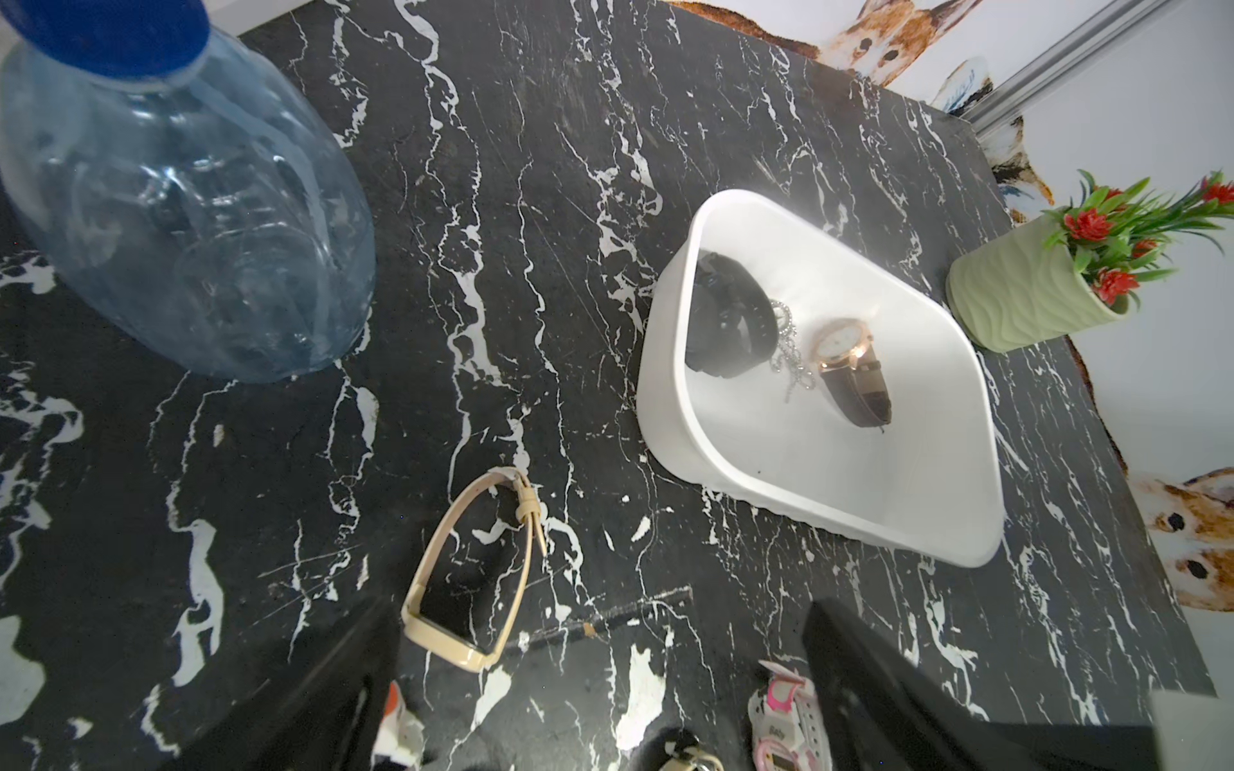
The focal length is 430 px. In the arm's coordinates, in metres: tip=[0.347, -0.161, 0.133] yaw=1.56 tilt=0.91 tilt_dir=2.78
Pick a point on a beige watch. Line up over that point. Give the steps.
Beige watch: pixel (468, 574)
Going straight down, the gripper lands at: (498, 583)
Error right in the image ≈ -0.014 m
Error up in the image ≈ 0.005 m
Image right, in the arm's axes = (cos(yaw), sin(yaw)) = (cos(1.56), sin(1.56)) = (0.011, 1.000)
Image up, in the arm's axes = (-sin(yaw), cos(yaw)) = (-1.000, 0.011)
Move = error right × image right + error up × image up = -0.014 × (0.011, 1.000) + 0.005 × (-1.000, 0.011) = (-0.005, -0.014) m
New position = tip + move = (0.347, -0.161) + (-0.005, -0.014) = (0.342, -0.175) m
Length of the move = √((-0.005)² + (-0.014)²) = 0.015 m
Already lined up (within 0.02 m)? 0.015 < 0.02, so yes
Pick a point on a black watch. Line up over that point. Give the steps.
Black watch: pixel (728, 326)
Going straight down, the gripper lands at: (498, 583)
Error right in the image ≈ 0.105 m
Error up in the image ≈ 0.121 m
Image right, in the arm's axes = (cos(yaw), sin(yaw)) = (cos(1.56), sin(1.56)) = (0.011, 1.000)
Image up, in the arm's axes = (-sin(yaw), cos(yaw)) = (-1.000, 0.011)
Move = error right × image right + error up × image up = 0.105 × (0.011, 1.000) + 0.121 × (-1.000, 0.011) = (-0.120, 0.106) m
New position = tip + move = (0.347, -0.161) + (-0.120, 0.106) = (0.227, -0.055) m
Length of the move = √((-0.120)² + 0.106²) = 0.160 m
Already lined up (within 0.02 m)? 0.160 ≥ 0.02, so no
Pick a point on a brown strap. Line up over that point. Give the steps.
Brown strap: pixel (849, 360)
Going straight down, the gripper lands at: (498, 583)
Error right in the image ≈ 0.224 m
Error up in the image ≈ 0.128 m
Image right, in the arm's axes = (cos(yaw), sin(yaw)) = (cos(1.56), sin(1.56)) = (0.011, 1.000)
Image up, in the arm's axes = (-sin(yaw), cos(yaw)) = (-1.000, 0.011)
Move = error right × image right + error up × image up = 0.224 × (0.011, 1.000) + 0.128 × (-1.000, 0.011) = (-0.126, 0.225) m
New position = tip + move = (0.347, -0.161) + (-0.126, 0.225) = (0.221, 0.064) m
Length of the move = √((-0.126)² + 0.225²) = 0.258 m
Already lined up (within 0.02 m)? 0.258 ≥ 0.02, so no
